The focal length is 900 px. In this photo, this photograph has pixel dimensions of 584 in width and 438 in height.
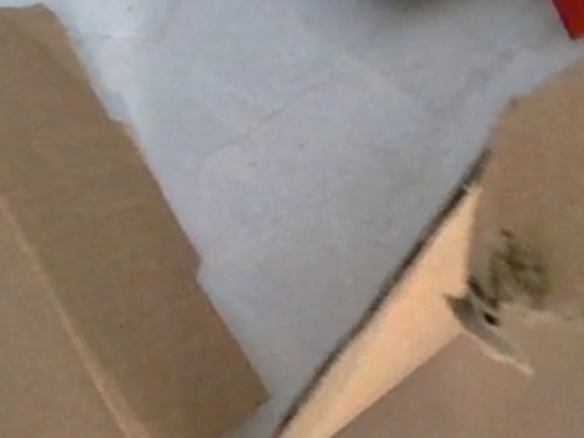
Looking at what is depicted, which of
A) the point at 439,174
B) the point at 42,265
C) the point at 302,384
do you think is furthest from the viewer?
the point at 439,174

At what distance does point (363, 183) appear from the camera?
13.03 inches

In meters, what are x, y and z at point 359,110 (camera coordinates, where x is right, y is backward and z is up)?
(0.025, -0.339, 0.040)

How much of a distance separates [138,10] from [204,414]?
141mm

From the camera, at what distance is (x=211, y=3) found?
326 millimetres

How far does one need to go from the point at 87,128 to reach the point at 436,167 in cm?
13.5

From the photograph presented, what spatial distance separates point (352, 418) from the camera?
0.30 metres

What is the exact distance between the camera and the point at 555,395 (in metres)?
0.34

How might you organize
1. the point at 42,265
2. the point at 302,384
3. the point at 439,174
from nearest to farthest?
the point at 42,265, the point at 302,384, the point at 439,174

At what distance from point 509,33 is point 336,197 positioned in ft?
0.39

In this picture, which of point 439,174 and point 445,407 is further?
point 439,174

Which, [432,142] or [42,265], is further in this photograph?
[432,142]

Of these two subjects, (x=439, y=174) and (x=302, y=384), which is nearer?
(x=302, y=384)

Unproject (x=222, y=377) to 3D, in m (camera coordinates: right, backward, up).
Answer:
(-0.022, -0.279, -0.050)

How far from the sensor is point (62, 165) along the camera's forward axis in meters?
0.28

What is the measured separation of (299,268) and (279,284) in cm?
1.0

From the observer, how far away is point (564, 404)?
339mm

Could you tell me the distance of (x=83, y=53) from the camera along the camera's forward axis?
0.30 meters

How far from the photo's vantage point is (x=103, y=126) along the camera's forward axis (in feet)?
0.96

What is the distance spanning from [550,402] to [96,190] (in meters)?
0.18

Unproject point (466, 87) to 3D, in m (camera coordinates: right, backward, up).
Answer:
(0.069, -0.364, 0.052)

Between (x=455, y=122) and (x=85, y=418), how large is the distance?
0.19m

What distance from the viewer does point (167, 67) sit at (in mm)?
311
